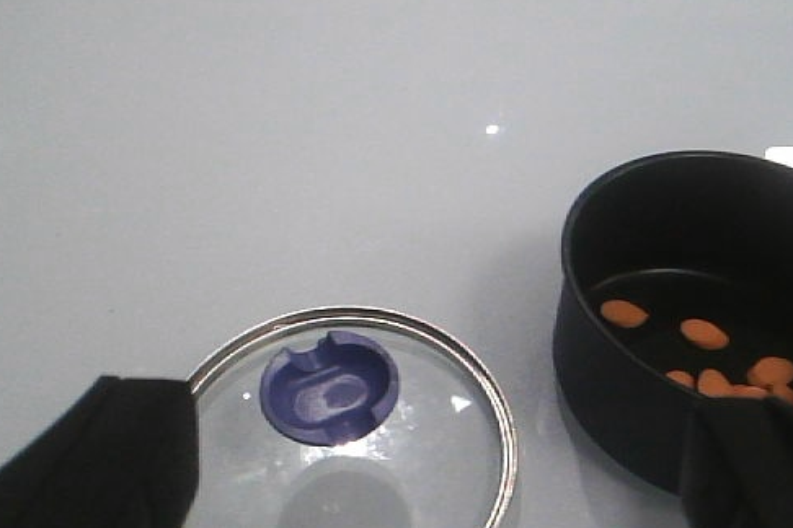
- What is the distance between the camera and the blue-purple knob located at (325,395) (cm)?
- 35.5 centimeters
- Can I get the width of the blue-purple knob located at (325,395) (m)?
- 0.060 meters
